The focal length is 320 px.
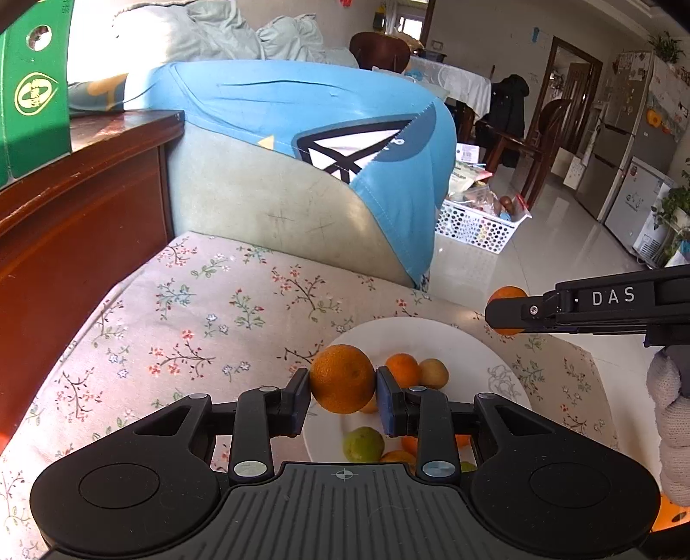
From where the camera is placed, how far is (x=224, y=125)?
0.290 meters

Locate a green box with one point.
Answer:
(30,91)

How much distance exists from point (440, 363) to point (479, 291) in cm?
87.4

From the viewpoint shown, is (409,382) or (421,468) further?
(409,382)

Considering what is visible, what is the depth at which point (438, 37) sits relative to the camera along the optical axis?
3115 mm

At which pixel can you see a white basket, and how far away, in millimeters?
[479,220], 1137 millimeters

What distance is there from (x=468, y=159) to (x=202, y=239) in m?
1.294

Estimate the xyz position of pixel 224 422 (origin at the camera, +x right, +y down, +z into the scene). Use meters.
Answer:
(-0.040, 0.041, 0.095)

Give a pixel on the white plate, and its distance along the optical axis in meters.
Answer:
[457, 345], 0.302 meters

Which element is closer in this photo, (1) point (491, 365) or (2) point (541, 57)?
(1) point (491, 365)

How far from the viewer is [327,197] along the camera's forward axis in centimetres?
32.2

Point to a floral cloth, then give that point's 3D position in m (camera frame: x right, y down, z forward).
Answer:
(207, 319), at (-0.132, 0.021, 0.289)

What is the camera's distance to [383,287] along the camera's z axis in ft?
1.158

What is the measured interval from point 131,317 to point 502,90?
2.684 m

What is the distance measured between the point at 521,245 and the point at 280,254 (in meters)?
1.374

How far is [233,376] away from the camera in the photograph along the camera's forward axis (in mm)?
251

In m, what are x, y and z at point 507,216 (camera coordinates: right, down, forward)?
(0.645, -0.325, 1.141)

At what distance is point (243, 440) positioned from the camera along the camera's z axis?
73 millimetres

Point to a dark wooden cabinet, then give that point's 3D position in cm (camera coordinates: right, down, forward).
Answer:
[78,224], at (-24.3, -6.7, 21.2)

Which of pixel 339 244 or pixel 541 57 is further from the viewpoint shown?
pixel 541 57

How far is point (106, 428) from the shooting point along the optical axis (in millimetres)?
187

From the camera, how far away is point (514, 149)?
1658mm
